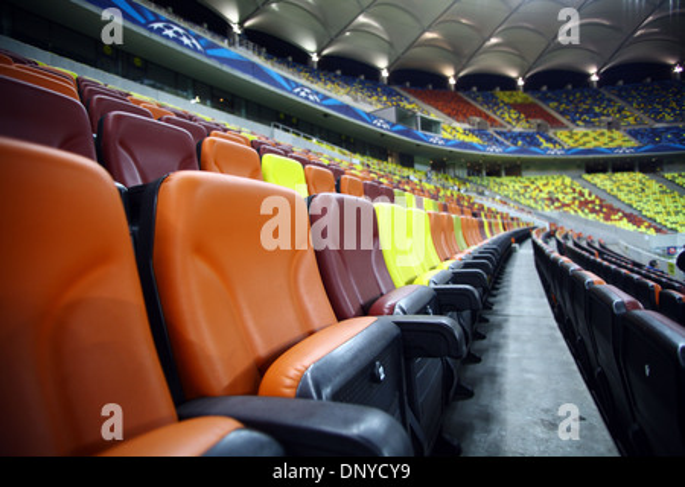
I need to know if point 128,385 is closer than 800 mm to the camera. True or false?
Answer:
true
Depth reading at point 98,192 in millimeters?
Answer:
I'd say 652 mm.
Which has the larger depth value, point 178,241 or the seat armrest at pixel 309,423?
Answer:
The more distant is point 178,241.
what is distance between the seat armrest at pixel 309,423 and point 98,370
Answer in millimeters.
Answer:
About 325 mm, straight-line.
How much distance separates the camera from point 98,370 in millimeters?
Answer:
Depth: 602 mm.
